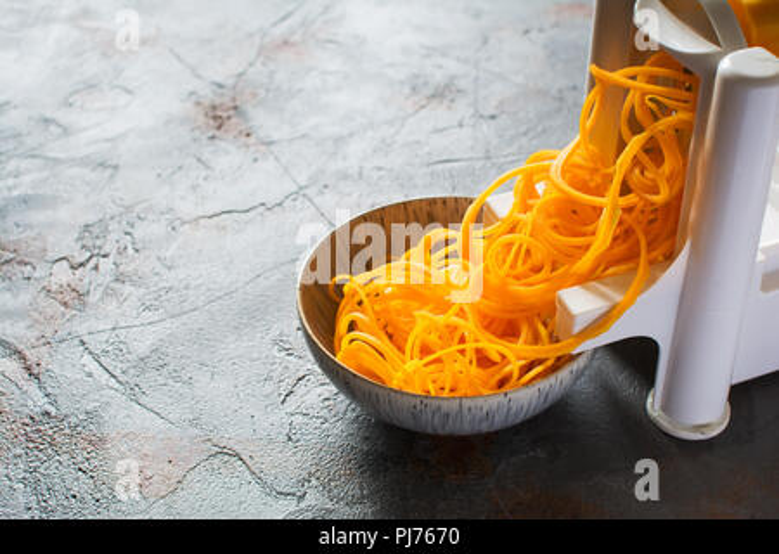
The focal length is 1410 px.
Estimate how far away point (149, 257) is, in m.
0.979
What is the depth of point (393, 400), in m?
0.745
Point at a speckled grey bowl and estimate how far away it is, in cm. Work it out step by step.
Pixel: (395, 399)
Opposite edges: (315, 250), (509, 426)
Apparent size = √((509 - 315)² + (426 - 250)²) = 262 px
Real size ≈ 14.0 cm
Distance = focal length × real size / apparent size = 1410 × 14.0 / 262 = 75.3 cm
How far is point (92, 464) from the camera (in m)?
0.816
